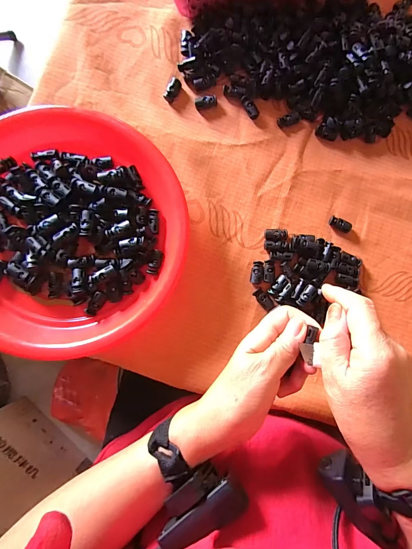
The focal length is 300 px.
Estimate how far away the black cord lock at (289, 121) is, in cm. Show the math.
Endpoints: (277, 124), (300, 116)
Actual size ≈ 3.0 cm
Apparent size = √((300 − 277)² + (124 − 116)²) = 24 px
Distance from the camera = focal length × actual size / apparent size = 300 × 3.0 / 24 = 37.5 cm
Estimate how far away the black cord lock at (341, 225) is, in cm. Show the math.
Endpoints: (329, 220), (351, 230)
Actual size ≈ 3.0 cm
Apparent size = √((351 − 329)² + (230 − 220)²) = 24 px
Distance from the camera = focal length × actual size / apparent size = 300 × 3.0 / 24 = 37.5 cm
